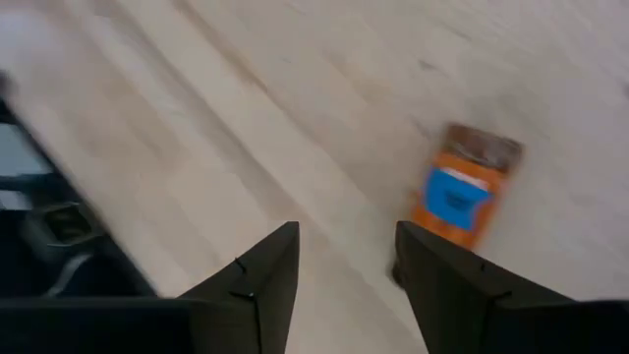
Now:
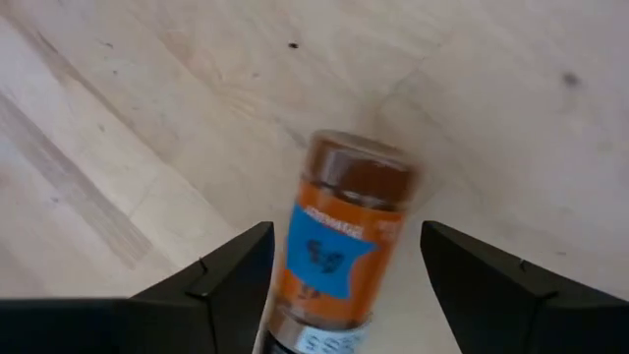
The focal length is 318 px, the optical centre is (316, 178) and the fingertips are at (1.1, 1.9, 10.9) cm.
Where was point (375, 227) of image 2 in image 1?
[494, 183]
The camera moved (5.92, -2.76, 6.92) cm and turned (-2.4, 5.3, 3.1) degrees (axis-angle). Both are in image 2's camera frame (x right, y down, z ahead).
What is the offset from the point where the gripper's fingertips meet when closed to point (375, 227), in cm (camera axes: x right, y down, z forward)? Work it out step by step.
Same point in image 1: (494, 183)
Lens distortion: small
Without the rotation = (494, 183) rotated by (2.4, -5.3, -3.1) degrees = (457, 161)
Shift in x = 457 - 375 = 82 px
Pixels from centre = 457 - 316 = 141 px
Depth = (focal length * move right - pixels from centre * move ahead) / shift = (318 * 5.92 - 141 * 6.92) / 82 = (1882.56 - 975.72) / 82 = 906.84 / 82 = 11.1 cm
Right of the camera = (x - centre x) * depth / focal length = (375 - 316) * 11.1 / 318 = 2.1 cm
Down from the camera = (y - centre y) * depth / focal length = (227 - 178) * 11.1 / 318 = 1.7 cm
Offset = (right, down, depth) - fingertips = (2.1, 1.7, 11.1) - (1.1, 1.9, 10.9) = (1.0, -0.2, 0.2) cm
If I closed now, would that point be between the fingertips? yes
